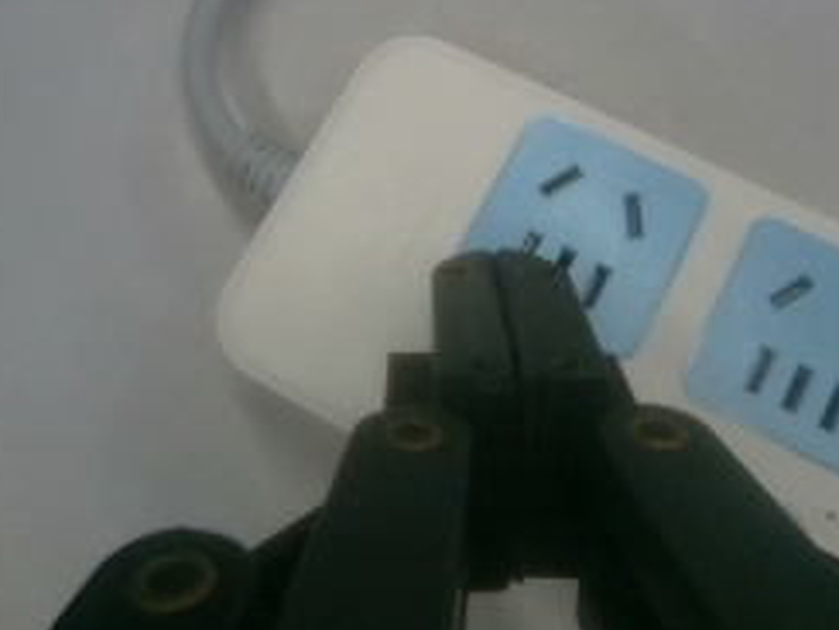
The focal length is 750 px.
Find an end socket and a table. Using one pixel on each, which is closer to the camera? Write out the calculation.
End socket: at (580, 227), depth ≈ 12.6 cm
Table: at (11, 56), depth ≈ 17.3 cm
Compare the depths: 12.6 < 17.3
Closer to the camera: end socket
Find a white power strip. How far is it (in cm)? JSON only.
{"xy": [659, 347], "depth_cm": 12.1}
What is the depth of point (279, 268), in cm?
12.8
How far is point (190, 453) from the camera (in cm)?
15.0
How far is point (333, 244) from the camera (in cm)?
12.9
